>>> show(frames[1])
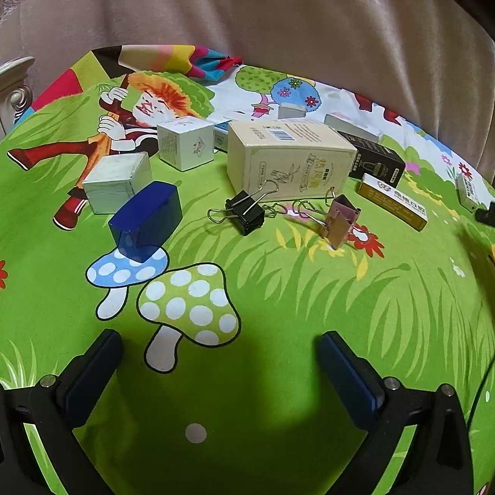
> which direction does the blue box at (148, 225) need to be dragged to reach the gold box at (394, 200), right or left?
right
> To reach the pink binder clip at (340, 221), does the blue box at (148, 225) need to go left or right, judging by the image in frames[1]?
right
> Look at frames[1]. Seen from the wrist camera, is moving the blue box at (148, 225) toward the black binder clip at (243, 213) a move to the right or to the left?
right
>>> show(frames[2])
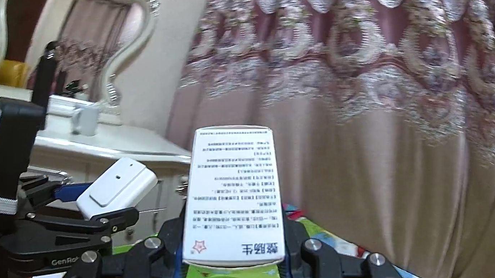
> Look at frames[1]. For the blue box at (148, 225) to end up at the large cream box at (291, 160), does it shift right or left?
right
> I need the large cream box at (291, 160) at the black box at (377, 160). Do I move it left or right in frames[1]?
right
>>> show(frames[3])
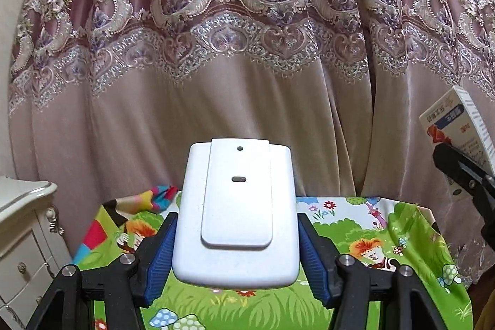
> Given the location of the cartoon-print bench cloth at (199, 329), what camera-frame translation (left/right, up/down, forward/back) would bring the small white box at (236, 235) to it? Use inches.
left 2.4 inches / down 10.0 inches / forward 7.3 inches
